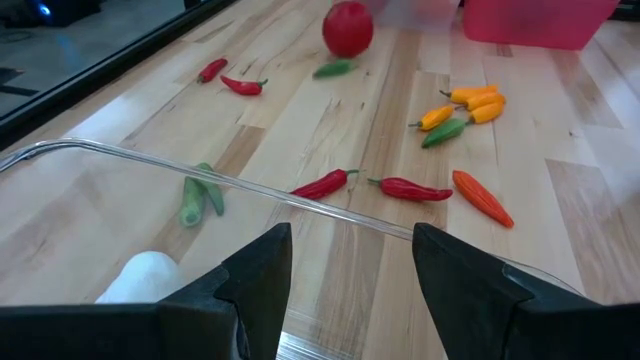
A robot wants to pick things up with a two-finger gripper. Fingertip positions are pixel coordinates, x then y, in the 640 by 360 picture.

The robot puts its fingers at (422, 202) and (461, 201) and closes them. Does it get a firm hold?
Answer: No

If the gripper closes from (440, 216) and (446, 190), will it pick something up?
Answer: Yes

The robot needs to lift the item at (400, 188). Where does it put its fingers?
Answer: [[408, 211], [424, 182]]

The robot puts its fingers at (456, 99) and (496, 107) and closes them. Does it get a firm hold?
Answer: No

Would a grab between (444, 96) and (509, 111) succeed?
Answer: Yes

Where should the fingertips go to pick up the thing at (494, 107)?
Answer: [[440, 95], [512, 114]]

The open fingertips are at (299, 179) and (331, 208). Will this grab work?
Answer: Yes

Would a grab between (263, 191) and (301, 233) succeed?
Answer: No

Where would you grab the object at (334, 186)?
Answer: [[309, 177], [333, 204]]

